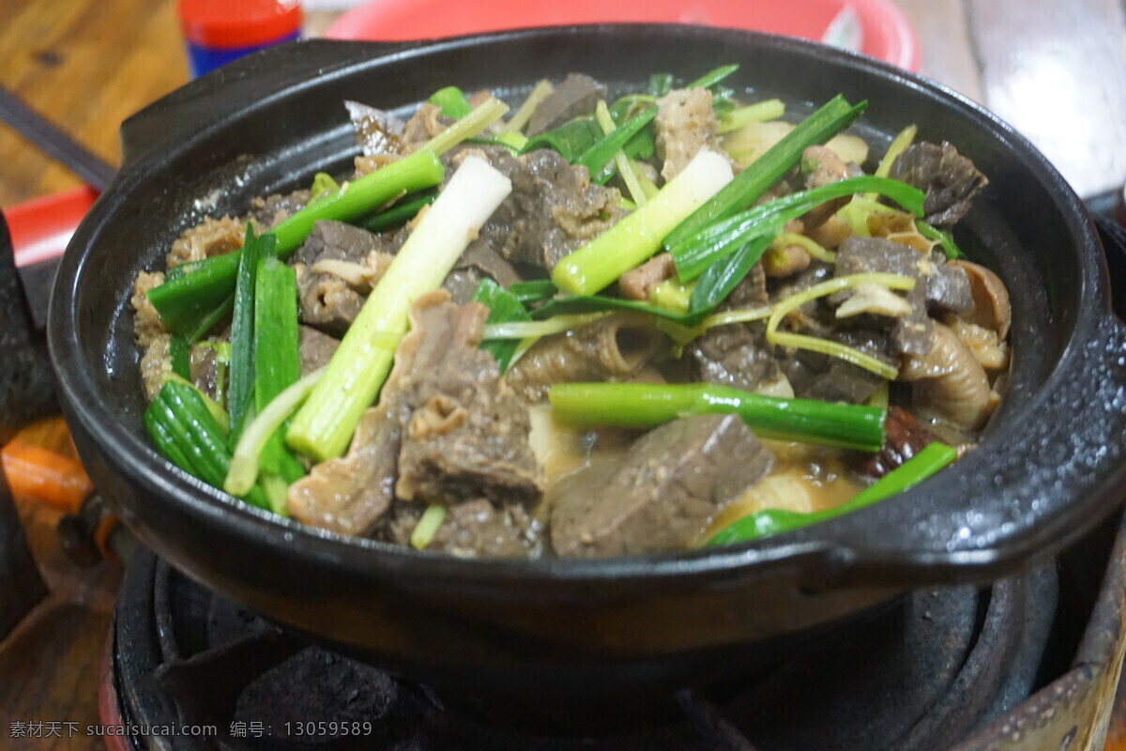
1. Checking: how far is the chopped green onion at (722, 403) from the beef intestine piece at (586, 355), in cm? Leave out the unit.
3.4
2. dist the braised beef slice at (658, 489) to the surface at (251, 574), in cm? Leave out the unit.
7.9
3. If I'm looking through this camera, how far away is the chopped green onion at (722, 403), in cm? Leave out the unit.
27.6
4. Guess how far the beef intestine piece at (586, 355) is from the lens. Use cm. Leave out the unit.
29.1
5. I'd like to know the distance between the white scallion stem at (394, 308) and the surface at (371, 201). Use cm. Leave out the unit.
4.1
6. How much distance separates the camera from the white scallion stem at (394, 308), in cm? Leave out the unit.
29.2
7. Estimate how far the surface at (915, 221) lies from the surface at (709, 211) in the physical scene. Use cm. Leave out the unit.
5.5
